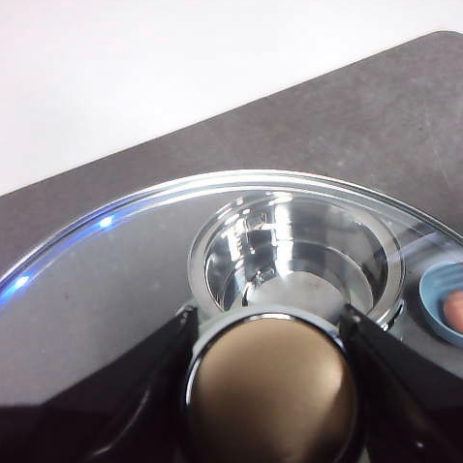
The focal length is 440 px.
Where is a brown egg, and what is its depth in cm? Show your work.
Location: (461, 310)
Opposite edges: (462, 291), (462, 333)
Span in pixels = 333 - 291 = 42 px
True span ≈ 5.2 cm
Depth = focal length × true span / span in pixels = 440 × 5.2 / 42 = 54.5 cm
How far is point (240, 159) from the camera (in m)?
0.82
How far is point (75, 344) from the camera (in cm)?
57.8
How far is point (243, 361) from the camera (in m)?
0.10
